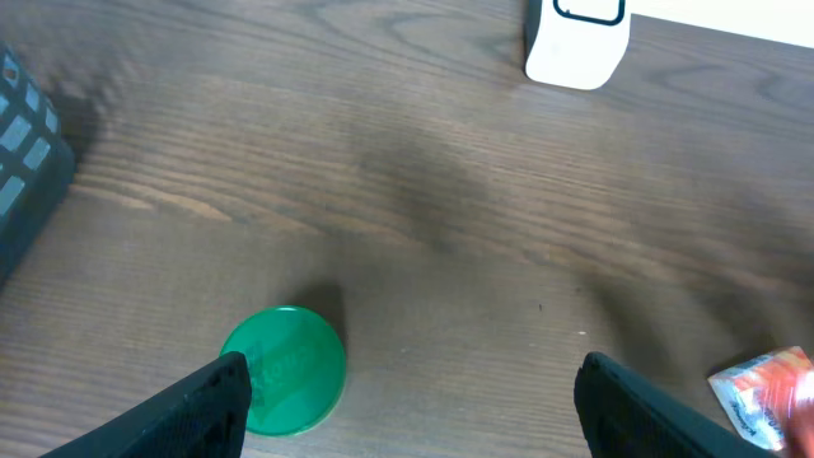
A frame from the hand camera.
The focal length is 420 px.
(1) how much further does the gripper need to advance to be level with the green disc
I need it in mm.
Solution: 96 mm
(2) How far must I translate sideways so my jaws align with the green disc (mm)?
Solution: 63 mm left
